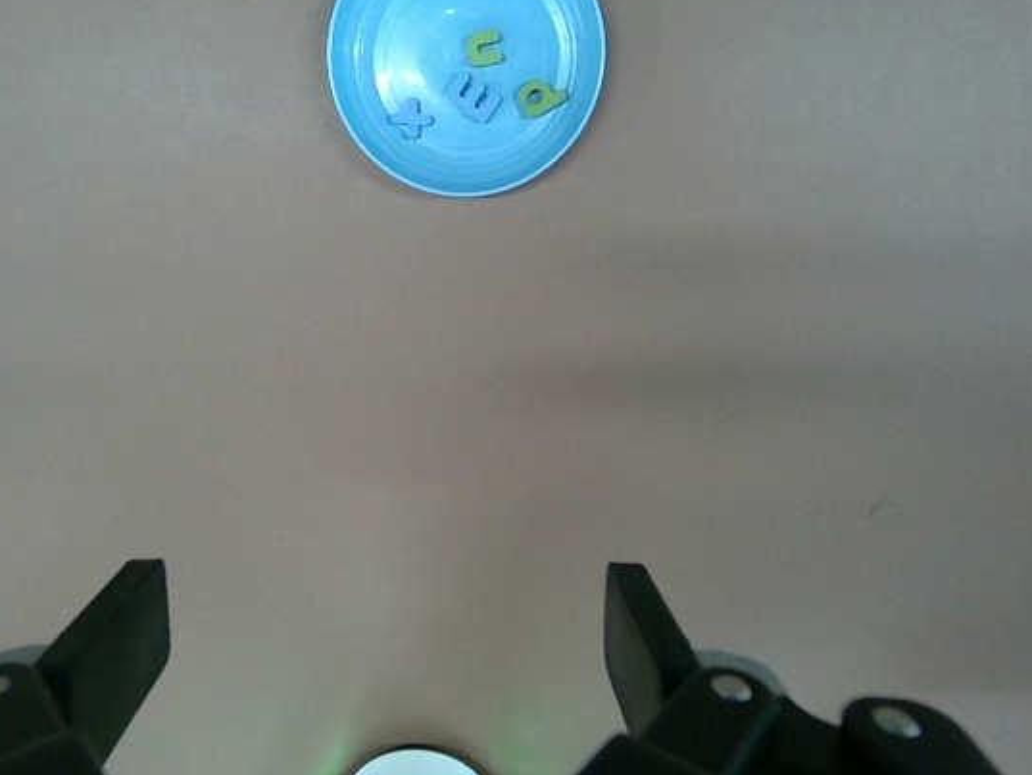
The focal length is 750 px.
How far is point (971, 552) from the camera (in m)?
0.622
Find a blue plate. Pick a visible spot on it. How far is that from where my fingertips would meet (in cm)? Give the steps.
Where the fingertips would meet: pixel (386, 605), depth: about 16.4 cm
Blue plate: pixel (467, 31), depth: about 54.9 cm
Ahead = object depth - fingertip depth = 54.9 - 16.4 = 38.5 cm
Right of the fingertips: about 3.6 cm
Down from the fingertips: about -27.8 cm
Total distance = sqrt(ahead^2 + right^2 + down^2) = sqrt(38.5^2 + 3.6^2 + (-27.8)^2) = 47.6 cm
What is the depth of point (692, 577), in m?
0.639
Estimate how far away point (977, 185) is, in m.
0.560
